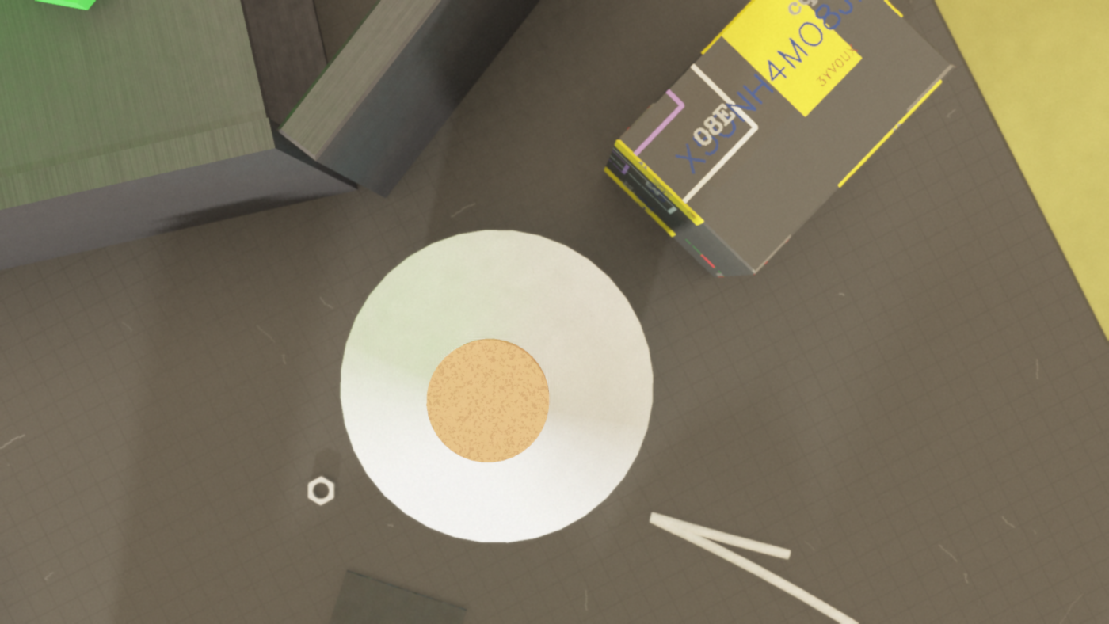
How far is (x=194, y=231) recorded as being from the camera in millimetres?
812

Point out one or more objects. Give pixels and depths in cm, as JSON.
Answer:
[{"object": "nut", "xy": [318, 499], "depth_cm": 80.8}]

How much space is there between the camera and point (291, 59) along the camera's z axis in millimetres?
803

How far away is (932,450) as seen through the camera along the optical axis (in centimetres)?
81.3

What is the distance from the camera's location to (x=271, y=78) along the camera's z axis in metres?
0.803

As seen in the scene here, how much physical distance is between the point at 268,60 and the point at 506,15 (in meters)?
0.113

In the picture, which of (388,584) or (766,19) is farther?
(388,584)

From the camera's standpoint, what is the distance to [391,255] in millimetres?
812

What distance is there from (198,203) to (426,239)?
132mm

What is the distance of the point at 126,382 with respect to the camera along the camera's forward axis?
813 millimetres

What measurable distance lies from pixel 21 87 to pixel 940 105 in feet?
1.262

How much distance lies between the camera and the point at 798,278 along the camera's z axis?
81.2 centimetres

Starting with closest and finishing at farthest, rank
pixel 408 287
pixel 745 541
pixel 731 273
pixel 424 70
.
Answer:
pixel 408 287 → pixel 424 70 → pixel 731 273 → pixel 745 541

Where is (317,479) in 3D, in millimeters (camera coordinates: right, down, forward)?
(-93, 66, 808)

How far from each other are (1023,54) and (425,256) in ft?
3.950

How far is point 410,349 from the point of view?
1.783 feet

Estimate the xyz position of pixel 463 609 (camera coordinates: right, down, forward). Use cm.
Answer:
(-3.6, 11.7, 81.2)

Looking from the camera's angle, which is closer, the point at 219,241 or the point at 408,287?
the point at 408,287
